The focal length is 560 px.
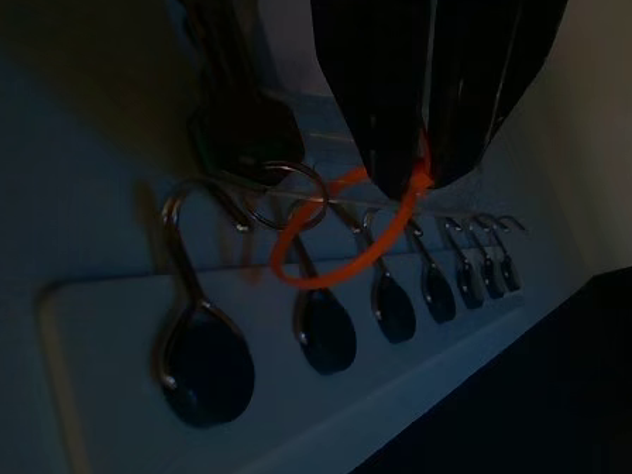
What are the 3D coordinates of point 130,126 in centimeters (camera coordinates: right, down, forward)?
(-3.5, -2.1, 11.0)

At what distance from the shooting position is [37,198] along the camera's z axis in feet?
0.301

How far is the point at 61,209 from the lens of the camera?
9.4cm

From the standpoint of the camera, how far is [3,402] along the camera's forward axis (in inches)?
3.08

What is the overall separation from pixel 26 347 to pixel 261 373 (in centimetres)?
4.8

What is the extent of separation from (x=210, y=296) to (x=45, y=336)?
1.29 inches

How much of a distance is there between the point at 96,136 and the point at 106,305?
0.104 feet

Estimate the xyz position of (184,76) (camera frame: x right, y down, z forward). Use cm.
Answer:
(-2.9, -3.5, 12.6)

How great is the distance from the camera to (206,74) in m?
0.126

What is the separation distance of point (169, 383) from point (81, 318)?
18 millimetres

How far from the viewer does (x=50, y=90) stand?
10.0cm

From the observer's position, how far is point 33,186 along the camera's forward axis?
0.092 m

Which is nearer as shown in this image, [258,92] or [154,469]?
[154,469]

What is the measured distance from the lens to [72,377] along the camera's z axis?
0.084 metres

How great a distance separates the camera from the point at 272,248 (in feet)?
0.433

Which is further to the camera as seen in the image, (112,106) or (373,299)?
(373,299)

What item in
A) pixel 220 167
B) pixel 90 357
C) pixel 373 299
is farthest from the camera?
pixel 373 299

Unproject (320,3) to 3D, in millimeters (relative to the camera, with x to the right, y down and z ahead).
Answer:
(1, -32, 77)

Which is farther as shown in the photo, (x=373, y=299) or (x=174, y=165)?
(x=373, y=299)

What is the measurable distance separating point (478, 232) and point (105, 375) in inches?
9.55

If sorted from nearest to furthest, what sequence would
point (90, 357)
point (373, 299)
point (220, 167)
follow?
point (90, 357) → point (220, 167) → point (373, 299)

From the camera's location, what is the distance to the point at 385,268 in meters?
0.180
